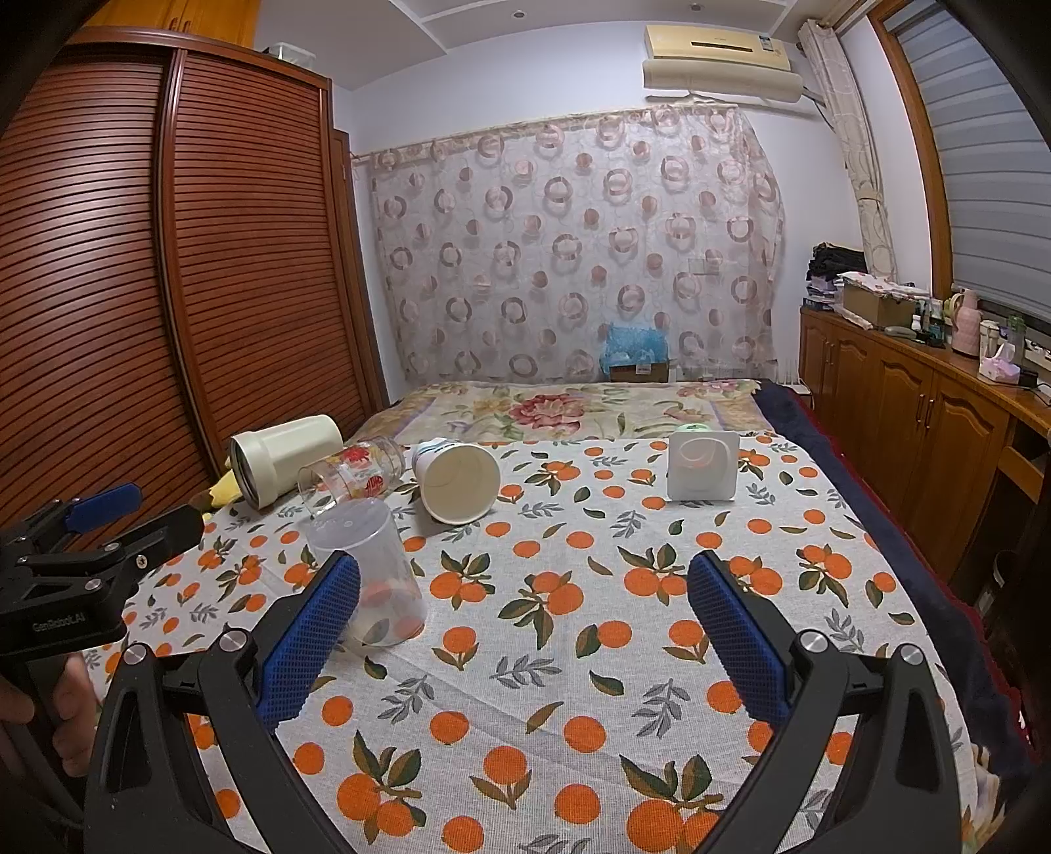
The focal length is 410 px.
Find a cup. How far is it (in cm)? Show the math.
Pixel: (458, 475)
Edges: (420, 489), (498, 468)
Apparent span = √((498 − 420)² + (489 − 468)²) = 81 px
True span ≈ 7.0 cm
Depth = focal length × true span ÷ apparent span = 410 × 7.0 ÷ 81 = 35.4 cm
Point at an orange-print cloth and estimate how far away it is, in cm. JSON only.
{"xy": [563, 701], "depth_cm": 18.1}
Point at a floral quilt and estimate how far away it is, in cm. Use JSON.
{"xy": [458, 410], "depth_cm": 141.3}
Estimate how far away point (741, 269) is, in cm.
177.9
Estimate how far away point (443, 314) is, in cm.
228.3
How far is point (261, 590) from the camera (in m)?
0.277
